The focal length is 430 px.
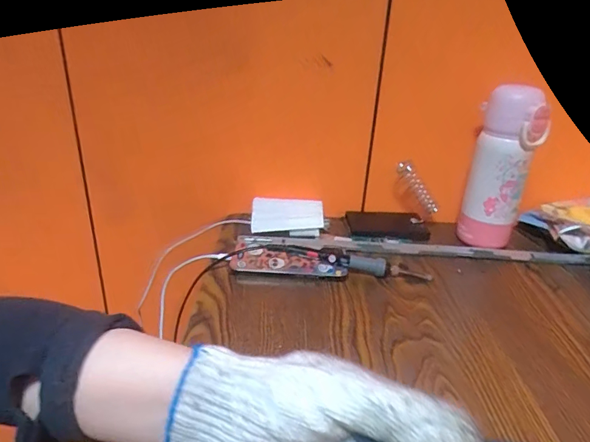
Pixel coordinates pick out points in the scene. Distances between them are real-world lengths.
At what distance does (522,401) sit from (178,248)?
0.43 metres

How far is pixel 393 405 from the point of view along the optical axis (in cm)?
18.2

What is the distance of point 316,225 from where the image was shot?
584 millimetres

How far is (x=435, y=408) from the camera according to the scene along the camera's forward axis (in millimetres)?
183

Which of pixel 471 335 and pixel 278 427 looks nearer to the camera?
pixel 278 427

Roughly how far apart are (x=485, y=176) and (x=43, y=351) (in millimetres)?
502

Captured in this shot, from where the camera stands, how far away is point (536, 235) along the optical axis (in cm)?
64.3

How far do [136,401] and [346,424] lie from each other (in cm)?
11.2

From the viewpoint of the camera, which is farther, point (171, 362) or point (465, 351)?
point (465, 351)

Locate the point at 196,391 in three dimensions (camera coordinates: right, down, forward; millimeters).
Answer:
(-48, 83, 212)

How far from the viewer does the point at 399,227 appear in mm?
629

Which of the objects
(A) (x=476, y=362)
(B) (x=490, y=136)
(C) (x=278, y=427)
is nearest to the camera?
(C) (x=278, y=427)

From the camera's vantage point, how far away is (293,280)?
0.51 metres

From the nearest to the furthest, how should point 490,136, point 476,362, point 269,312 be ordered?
point 476,362
point 269,312
point 490,136

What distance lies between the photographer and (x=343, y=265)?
0.51 metres

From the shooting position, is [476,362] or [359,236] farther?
[359,236]

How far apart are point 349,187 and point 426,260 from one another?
244mm

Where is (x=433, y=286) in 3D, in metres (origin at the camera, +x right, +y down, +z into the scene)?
(0.162, 0.077, 0.506)

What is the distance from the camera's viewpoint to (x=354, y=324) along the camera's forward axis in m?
0.45

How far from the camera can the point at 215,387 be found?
21.0cm

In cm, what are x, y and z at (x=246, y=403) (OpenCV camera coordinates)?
(-2.3, 8.5, 20.1)

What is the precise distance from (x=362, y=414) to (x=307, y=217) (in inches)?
15.94

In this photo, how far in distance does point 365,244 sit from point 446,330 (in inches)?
6.67
